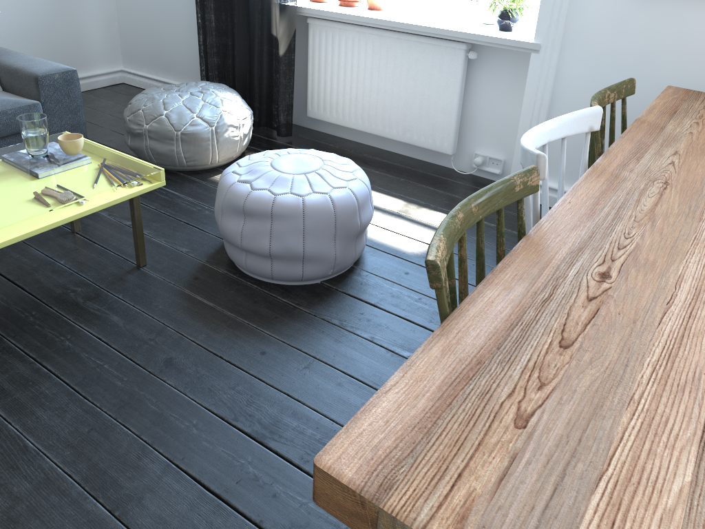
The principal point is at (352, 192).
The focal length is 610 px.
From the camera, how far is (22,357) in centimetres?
183

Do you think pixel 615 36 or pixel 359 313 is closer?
pixel 359 313

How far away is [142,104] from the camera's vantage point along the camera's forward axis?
3087 millimetres

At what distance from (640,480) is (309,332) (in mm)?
1420

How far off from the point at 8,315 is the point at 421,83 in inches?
85.1

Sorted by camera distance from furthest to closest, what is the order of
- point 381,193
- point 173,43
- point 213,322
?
point 173,43, point 381,193, point 213,322

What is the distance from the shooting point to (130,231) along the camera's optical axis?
2.55 meters

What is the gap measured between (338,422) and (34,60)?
2561 millimetres

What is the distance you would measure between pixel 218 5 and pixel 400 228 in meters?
1.89

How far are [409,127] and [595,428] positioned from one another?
8.82ft

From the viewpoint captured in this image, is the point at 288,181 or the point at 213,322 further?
the point at 288,181

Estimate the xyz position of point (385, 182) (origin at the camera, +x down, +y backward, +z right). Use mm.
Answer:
(-52, -3155, 170)

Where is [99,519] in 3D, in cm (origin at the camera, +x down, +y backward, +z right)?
(73, -136, -57)

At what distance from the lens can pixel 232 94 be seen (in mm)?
3327

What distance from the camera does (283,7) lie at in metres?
3.33

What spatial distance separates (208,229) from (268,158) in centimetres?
48

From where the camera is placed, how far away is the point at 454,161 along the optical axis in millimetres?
3347

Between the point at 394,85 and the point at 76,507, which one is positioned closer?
the point at 76,507

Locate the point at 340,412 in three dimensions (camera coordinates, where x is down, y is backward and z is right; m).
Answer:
(0.61, -1.69, -0.03)

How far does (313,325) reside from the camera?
6.68 ft

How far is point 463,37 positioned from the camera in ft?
9.62

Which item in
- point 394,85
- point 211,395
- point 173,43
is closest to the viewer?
point 211,395

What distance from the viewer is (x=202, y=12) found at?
3752mm
